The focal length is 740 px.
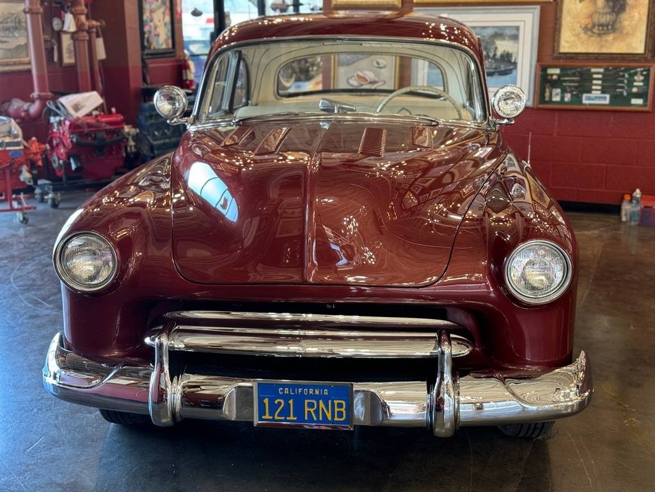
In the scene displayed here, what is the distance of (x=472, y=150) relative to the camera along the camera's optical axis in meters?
2.98

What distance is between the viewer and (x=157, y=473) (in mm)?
2586

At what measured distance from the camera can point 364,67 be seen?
623 centimetres

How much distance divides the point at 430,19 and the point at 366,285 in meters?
1.92

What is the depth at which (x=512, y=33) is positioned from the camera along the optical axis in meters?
6.73

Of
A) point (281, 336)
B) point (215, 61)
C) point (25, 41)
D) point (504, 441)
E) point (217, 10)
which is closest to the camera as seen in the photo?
point (281, 336)

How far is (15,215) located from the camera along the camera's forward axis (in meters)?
6.69

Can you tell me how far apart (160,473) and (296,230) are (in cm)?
100

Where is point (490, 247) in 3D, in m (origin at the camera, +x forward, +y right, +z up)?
(2.33, 0.52, -0.01)

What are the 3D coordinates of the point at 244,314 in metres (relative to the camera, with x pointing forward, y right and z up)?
(2.29, -0.26, -0.21)

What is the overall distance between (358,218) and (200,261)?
0.53 meters

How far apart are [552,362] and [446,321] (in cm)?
38

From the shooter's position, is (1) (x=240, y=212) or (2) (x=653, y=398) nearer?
(1) (x=240, y=212)

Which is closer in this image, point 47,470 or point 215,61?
point 47,470

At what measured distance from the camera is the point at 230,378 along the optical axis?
2.25m

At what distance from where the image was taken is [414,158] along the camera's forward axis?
2764 mm

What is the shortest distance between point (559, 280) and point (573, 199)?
496cm

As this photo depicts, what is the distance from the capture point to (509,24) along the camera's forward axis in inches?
264

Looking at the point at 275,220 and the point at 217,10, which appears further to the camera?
the point at 217,10

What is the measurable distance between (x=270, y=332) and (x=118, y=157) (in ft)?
19.2

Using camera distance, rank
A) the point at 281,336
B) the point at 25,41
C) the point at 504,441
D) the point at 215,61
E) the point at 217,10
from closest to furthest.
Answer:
the point at 281,336 → the point at 504,441 → the point at 215,61 → the point at 25,41 → the point at 217,10

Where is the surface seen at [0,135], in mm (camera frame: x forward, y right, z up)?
(6234, -2766, 935)

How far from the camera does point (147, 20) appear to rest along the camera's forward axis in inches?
365
